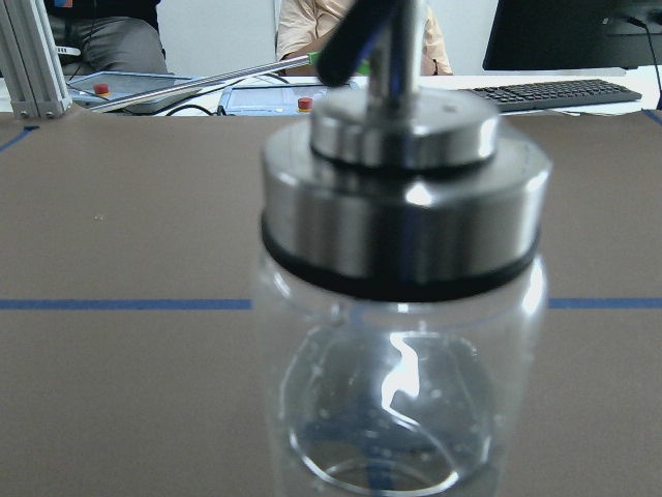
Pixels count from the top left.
estimated 3D distance, the spot at (x=158, y=302) to the spot at (x=334, y=355): 197mm.
the spot at (x=605, y=194) to the spot at (x=621, y=208) dist: 29mm.
depth reading for the spot at (x=106, y=398): 244mm.
the spot at (x=334, y=355) z-depth: 148mm.
the spot at (x=106, y=398) ↔ the spot at (x=20, y=399) distance: 44mm.
the spot at (x=20, y=399) depth (from camera): 243mm.
